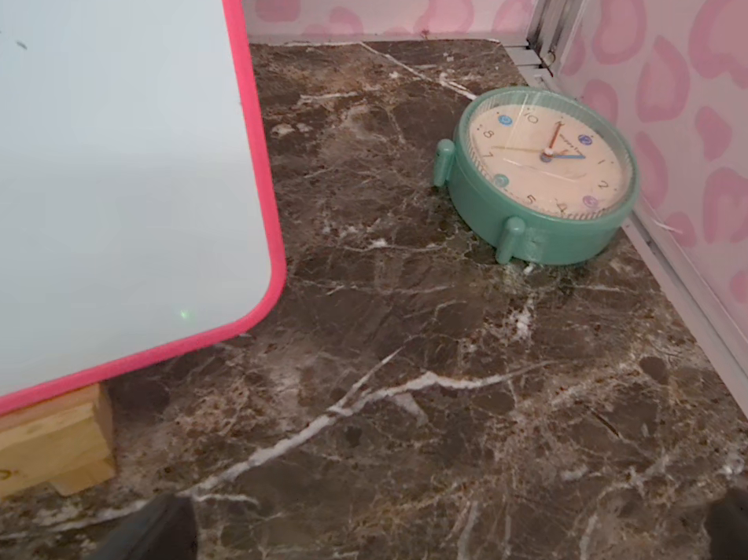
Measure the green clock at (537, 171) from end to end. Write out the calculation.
Physical size ≈ 12.5 cm
Endpoints: (476, 98), (601, 248)
Size in pixels = √((601 − 476)² + (248 − 98)²) = 195 px
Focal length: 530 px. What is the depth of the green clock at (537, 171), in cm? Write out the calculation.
Depth = focal length × physical size / size in pixels = 530 × 12.5 / 195 = 34.0 cm
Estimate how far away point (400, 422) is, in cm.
25.4
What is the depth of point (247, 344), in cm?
26.4
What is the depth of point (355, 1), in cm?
47.0
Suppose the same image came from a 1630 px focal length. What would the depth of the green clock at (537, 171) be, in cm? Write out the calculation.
Depth = focal length × physical size / size in pixels = 1630 × 12.5 / 195 = 104.5 cm
